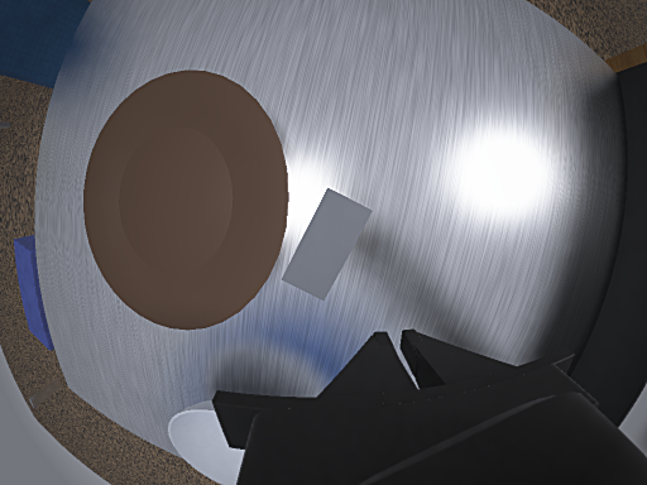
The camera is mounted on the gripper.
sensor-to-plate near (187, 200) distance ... 225 mm
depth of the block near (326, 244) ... 196 mm
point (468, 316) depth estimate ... 234 mm
